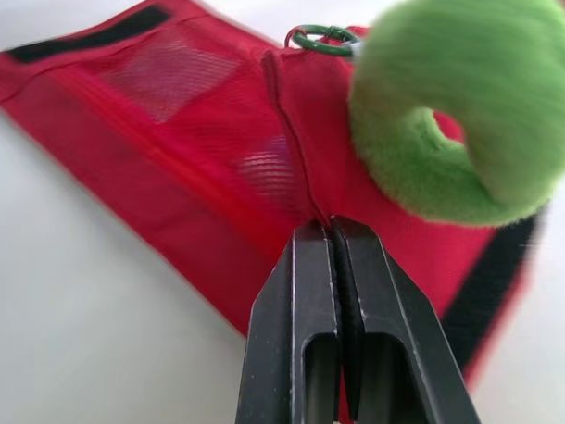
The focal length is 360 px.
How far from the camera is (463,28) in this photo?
0.237ft

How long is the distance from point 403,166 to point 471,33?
0.04 metres

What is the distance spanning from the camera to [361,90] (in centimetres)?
9.7

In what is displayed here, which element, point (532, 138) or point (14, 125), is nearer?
point (532, 138)

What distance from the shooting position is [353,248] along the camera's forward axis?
70 mm

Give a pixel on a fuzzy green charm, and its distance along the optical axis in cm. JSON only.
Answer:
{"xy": [458, 105], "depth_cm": 7.8}

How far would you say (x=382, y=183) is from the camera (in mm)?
110

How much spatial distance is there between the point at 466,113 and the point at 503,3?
22 mm

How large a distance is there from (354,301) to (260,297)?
1.6 cm

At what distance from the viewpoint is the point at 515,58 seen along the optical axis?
70mm

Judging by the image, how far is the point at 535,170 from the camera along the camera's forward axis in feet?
0.27

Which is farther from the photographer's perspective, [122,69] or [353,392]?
[122,69]

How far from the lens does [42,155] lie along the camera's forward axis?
0.21 metres

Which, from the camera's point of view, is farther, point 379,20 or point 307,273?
point 379,20

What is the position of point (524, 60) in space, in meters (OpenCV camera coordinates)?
(0.047, -0.030, 0.070)

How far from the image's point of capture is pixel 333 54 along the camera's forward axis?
0.11m

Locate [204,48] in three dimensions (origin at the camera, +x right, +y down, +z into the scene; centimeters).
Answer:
(-5.2, -10.9, 24.2)
